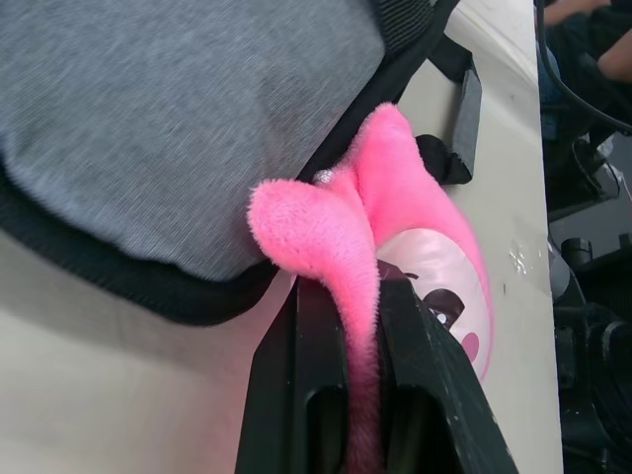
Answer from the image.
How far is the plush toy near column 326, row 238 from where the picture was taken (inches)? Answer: About 2.8 in.
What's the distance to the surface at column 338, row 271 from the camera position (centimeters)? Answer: Looks like 6.8 cm.
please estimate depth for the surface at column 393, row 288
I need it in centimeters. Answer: Somewhere near 7.3 cm.
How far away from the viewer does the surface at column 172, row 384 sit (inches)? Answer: Somewhere near 3.8 in.
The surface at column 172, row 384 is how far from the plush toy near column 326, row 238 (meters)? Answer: Just about 0.059 m.
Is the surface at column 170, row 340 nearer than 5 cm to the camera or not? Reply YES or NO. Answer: NO.
